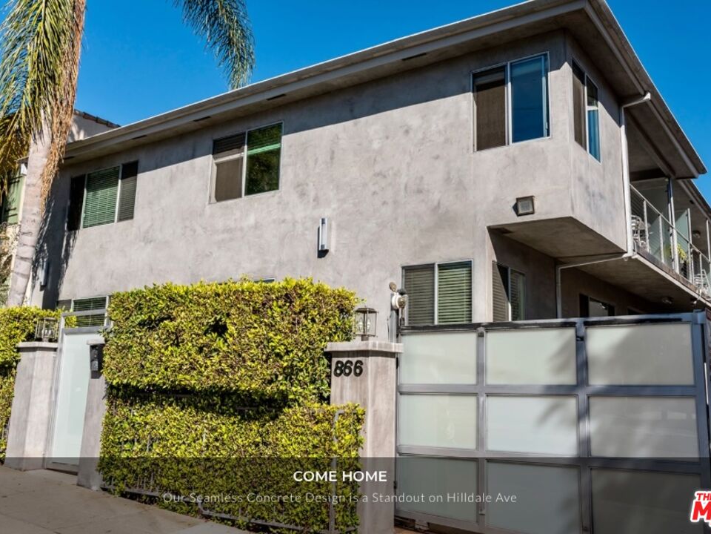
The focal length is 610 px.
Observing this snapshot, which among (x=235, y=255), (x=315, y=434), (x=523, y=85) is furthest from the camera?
(x=235, y=255)

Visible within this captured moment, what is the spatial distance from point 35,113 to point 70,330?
15.3 feet

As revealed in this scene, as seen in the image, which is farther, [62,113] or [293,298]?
[62,113]

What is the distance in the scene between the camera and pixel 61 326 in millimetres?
9809

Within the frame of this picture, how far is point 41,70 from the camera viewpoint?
11.3 meters

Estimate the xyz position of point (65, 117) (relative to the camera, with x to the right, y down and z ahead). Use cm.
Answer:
(-575, -296, 1203)

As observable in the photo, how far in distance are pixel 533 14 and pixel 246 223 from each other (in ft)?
19.6

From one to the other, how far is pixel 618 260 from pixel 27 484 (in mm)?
9871

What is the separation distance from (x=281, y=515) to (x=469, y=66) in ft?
22.3

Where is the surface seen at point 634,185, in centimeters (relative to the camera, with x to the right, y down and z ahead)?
(642, -187, 1434)

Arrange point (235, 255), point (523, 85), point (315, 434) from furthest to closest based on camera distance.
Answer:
point (235, 255) > point (523, 85) > point (315, 434)

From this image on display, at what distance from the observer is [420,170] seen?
9467mm

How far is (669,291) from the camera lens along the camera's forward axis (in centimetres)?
1382

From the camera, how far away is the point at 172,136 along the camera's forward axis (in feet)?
42.5

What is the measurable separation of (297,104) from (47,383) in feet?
20.8

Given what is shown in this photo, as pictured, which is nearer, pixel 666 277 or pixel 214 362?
pixel 214 362

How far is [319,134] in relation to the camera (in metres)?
10.8

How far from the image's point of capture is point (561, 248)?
990cm

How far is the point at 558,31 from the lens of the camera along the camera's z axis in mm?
8647

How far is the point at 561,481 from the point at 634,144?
328 inches

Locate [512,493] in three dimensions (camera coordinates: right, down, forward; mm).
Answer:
(1653, 2380, 6510)

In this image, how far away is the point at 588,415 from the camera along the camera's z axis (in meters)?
6.27

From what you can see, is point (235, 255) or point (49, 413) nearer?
point (49, 413)
